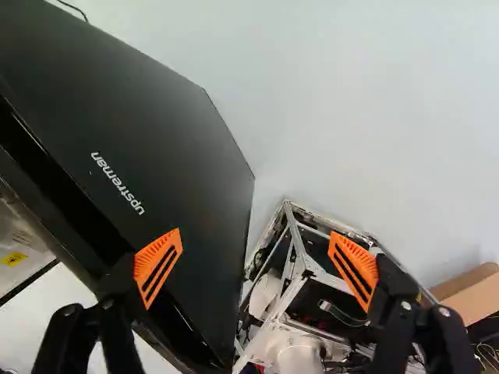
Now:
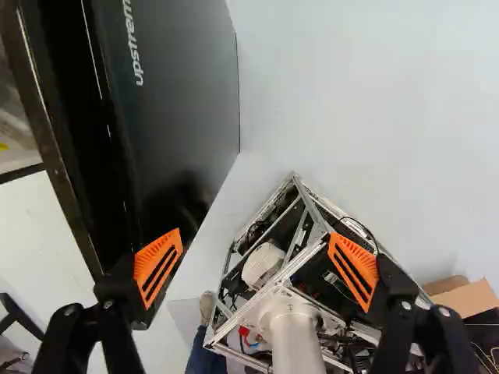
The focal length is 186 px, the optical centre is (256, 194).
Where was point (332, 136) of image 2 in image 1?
[314, 155]
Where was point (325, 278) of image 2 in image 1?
[320, 307]
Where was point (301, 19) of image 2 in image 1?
[259, 62]
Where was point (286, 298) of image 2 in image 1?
[285, 333]
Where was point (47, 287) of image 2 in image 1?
hidden
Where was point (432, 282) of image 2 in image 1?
[460, 275]
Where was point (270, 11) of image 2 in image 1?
[229, 62]
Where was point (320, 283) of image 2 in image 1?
[317, 310]
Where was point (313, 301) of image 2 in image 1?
[314, 331]
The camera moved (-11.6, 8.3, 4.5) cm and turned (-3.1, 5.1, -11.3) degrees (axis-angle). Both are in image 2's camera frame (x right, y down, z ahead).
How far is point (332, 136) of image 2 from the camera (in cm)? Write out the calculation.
In image 1: (314, 155)
Lens distortion: small
With the camera's turn undone = (314, 155) rotated by (3.1, -5.1, 11.3) degrees = (304, 156)
Disparity in x = 304 - 332 = -28 px
Pixels from centre = 304 - 256 = 48 px
Depth = (focal length * move right - pixels from centre * move ahead) / disparity = (186 * (-11.6) - 48 * 4.5) / (-28) = (-2157.6 - 216) / (-28) = -2373.6 / (-28) = 84.8 cm
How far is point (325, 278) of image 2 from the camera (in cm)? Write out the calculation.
In image 1: (320, 307)
Lens distortion: small
With the camera's turn undone = (320, 307) rotated by (3.1, -5.1, 11.3) degrees = (279, 300)
Disparity in x = 279 - 325 = -46 px
Pixels from centre = 279 - 256 = 23 px
Depth = (focal length * move right - pixels from centre * move ahead) / disparity = (186 * (-11.6) - 23 * 4.5) / (-46) = (-2157.6 - 103.5) / (-46) = -2261.1 / (-46) = 49.2 cm
